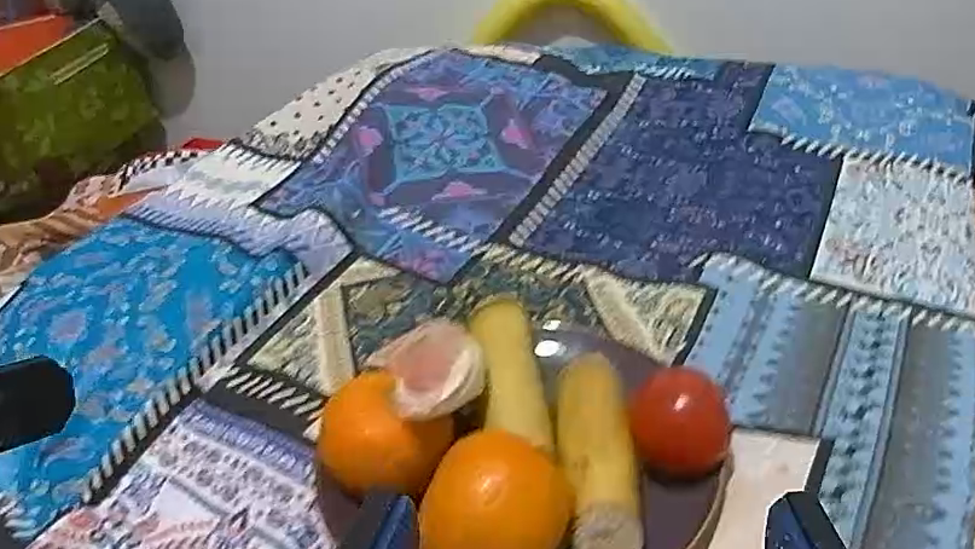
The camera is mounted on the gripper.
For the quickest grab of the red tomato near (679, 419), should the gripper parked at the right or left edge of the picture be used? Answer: Right.
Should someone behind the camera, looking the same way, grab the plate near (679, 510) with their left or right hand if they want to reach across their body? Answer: Left.
